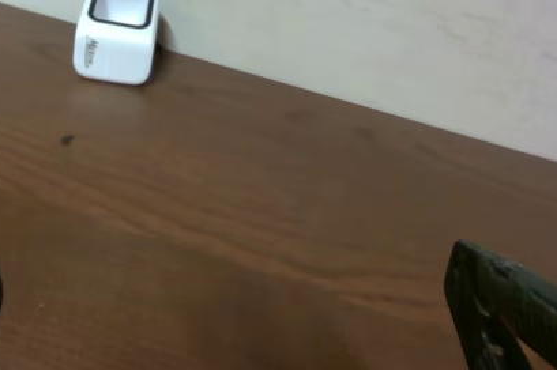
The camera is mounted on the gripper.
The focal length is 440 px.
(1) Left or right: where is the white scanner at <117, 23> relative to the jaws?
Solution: left
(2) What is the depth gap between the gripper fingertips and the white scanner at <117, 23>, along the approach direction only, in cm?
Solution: 42.7
